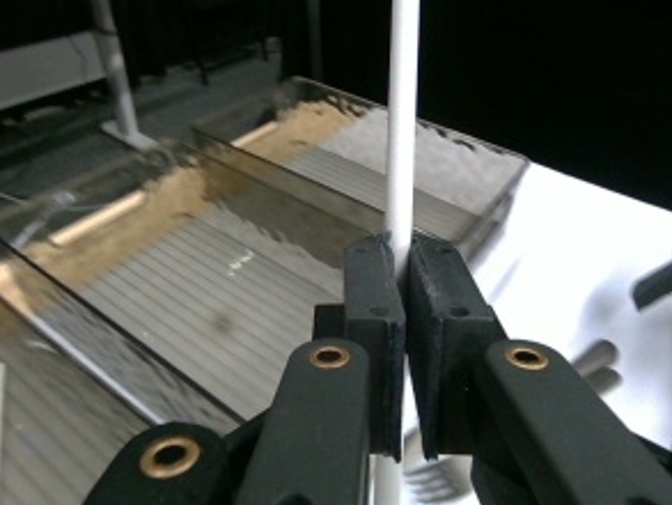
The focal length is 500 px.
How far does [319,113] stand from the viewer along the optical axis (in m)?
0.543

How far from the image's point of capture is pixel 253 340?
35.6cm

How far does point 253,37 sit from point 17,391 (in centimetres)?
253.3

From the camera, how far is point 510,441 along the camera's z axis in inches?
2.44

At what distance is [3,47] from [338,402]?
1.915 m

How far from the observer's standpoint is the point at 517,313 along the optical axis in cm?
39.0

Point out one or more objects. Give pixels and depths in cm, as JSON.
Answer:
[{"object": "thin white stick", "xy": [402, 109], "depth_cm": 11.8}]

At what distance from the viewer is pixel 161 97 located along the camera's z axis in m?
2.151

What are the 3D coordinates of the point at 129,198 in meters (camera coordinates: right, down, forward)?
(-0.167, -0.044, 0.409)

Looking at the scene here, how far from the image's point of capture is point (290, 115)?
544 millimetres

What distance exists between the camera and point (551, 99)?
996mm

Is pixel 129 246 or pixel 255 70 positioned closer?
pixel 129 246

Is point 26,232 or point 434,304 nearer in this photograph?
point 434,304

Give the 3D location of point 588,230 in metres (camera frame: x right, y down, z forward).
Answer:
(0.246, -0.021, 0.474)

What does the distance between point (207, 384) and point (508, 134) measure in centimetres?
97.1

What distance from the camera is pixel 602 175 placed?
0.993 meters

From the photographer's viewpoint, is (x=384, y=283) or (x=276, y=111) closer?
(x=384, y=283)

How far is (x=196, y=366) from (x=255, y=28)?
2.522 m
